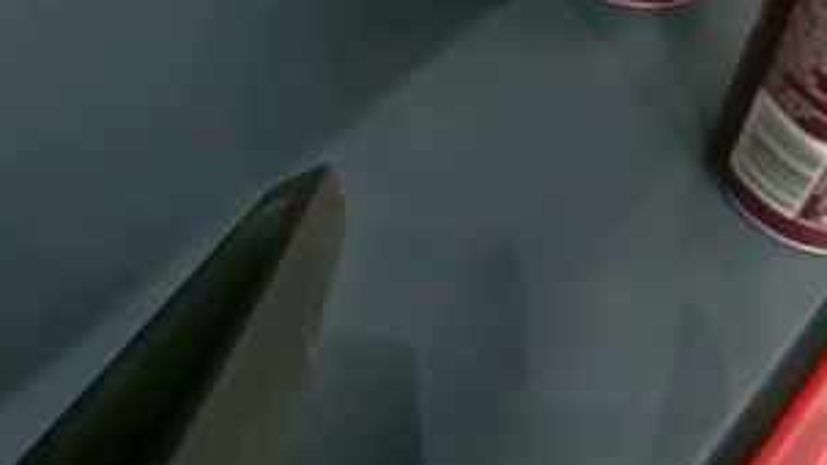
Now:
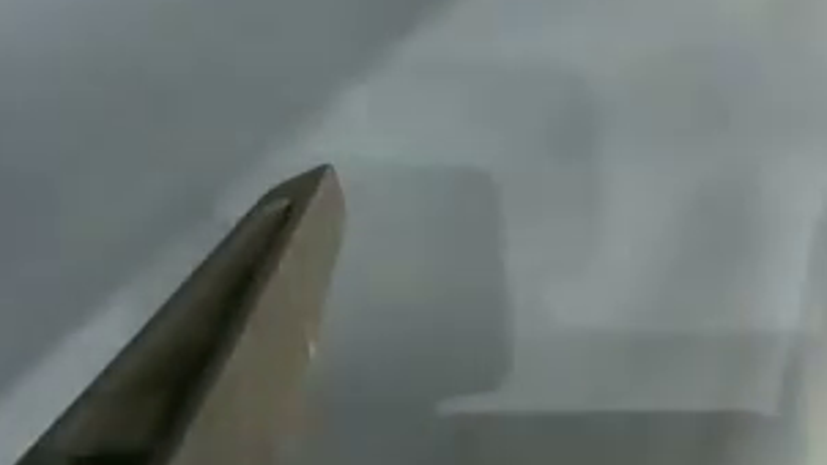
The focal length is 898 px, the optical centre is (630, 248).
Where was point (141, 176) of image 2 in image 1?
[128, 309]
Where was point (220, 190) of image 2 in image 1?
hidden
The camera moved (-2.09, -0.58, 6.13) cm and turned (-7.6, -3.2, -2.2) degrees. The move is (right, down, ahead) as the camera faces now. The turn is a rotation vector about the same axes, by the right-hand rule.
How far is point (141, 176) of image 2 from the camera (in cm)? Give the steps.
Match in image 1: (128, 309)
Lens distortion: small
Corrected for the turn = (128, 309) rotated by (7.6, 3.2, 2.2) degrees = (192, 172)
Parallax in x = 192 - 141 = 51 px
Pixels from centre = 192 - 630 = -438 px
Depth = (focal length · move right - pixels from centre · move ahead) / parallax = (898 · (-2.09) - (-438) · 6.13) / 51 = (-1876.82 - (-2684.94)) / 51 = 808.12 / 51 = 15.8 cm
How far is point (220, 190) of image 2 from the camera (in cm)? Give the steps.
Match in image 1: hidden, so can't triangulate
Estimated depth ≈ 16.3 cm
